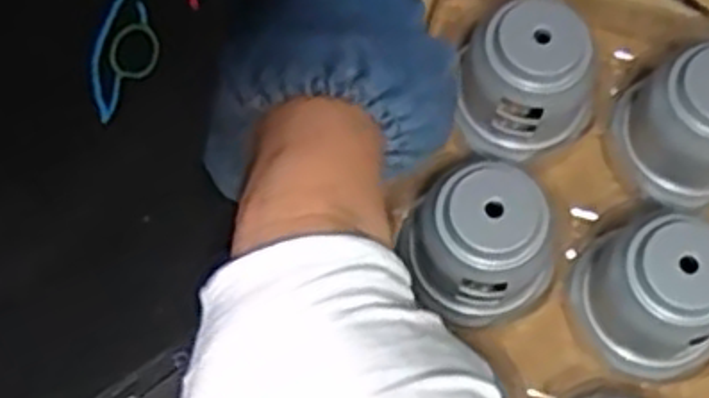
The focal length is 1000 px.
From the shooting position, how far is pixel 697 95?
540mm

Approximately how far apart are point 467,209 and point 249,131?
0.639 feet

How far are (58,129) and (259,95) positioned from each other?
0.09 meters

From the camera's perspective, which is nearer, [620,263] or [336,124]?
[336,124]

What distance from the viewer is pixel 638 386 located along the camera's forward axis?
21.63 inches

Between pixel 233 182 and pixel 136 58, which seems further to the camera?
pixel 233 182

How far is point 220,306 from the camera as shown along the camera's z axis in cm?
30.0

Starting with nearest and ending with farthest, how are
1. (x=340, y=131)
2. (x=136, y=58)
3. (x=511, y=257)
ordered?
(x=136, y=58) < (x=340, y=131) < (x=511, y=257)

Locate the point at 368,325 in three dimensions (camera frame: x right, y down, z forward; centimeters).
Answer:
(0.4, 3.6, 28.6)

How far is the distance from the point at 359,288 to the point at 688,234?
0.27m

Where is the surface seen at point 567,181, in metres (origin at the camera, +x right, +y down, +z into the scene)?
(0.129, -0.011, 0.603)

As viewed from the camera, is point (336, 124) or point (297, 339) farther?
point (336, 124)

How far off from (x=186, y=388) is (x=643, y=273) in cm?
29.3

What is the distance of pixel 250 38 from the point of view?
32.4 centimetres

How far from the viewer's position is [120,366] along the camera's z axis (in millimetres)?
396

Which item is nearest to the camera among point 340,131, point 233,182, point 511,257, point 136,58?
point 136,58

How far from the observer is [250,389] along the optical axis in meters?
0.28

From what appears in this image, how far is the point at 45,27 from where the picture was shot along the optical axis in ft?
0.81

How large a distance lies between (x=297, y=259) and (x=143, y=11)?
0.08m

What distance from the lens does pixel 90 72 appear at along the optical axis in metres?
0.26

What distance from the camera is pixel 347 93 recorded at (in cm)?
33.5

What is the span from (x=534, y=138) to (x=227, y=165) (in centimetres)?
28.7

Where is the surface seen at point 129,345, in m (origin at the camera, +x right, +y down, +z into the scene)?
(-0.087, 0.057, 0.390)
